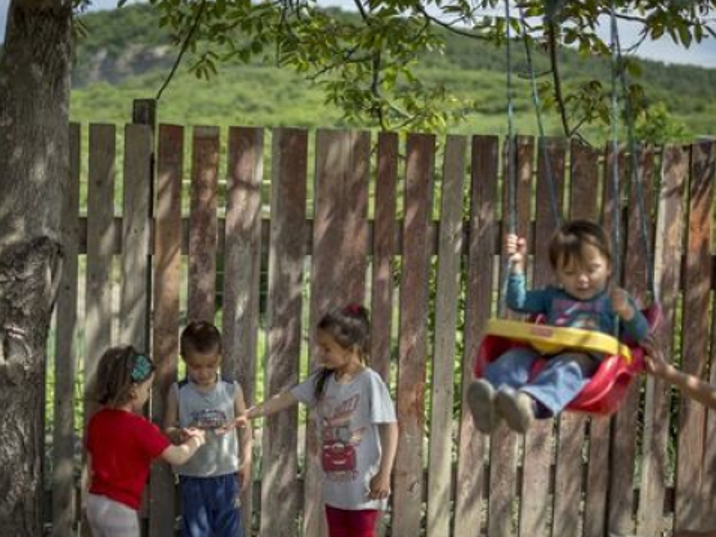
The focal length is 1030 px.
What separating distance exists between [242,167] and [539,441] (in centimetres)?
216

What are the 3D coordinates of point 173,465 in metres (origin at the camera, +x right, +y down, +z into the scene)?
(-0.89, 0.95, 4.93)

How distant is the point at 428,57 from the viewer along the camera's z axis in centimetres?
7328

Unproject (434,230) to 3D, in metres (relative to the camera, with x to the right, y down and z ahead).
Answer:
(0.40, -0.20, 5.35)

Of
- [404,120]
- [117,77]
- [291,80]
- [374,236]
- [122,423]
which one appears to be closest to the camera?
[122,423]

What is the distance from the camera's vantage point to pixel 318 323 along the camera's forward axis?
4746mm

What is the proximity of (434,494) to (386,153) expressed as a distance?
1.80m

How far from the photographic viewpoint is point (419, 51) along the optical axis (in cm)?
766

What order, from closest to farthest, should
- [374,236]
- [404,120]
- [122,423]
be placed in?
[122,423], [374,236], [404,120]

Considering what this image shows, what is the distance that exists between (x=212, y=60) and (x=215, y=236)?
270cm

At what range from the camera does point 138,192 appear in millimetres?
4878

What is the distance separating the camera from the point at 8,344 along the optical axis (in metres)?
4.38

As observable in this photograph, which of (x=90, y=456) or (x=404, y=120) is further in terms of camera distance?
(x=404, y=120)

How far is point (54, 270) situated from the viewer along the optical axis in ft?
14.7

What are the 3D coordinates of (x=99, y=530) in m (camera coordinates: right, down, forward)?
(-1.12, 1.13, 4.40)

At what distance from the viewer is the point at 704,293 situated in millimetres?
5679

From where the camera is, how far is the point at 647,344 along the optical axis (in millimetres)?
3626

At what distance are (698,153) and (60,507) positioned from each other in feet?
12.4

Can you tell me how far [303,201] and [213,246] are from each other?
1.61 feet

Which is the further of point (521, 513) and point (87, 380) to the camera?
point (521, 513)

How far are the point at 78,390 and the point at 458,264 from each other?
4669mm

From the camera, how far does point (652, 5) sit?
229 inches

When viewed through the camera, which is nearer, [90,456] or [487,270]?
[90,456]
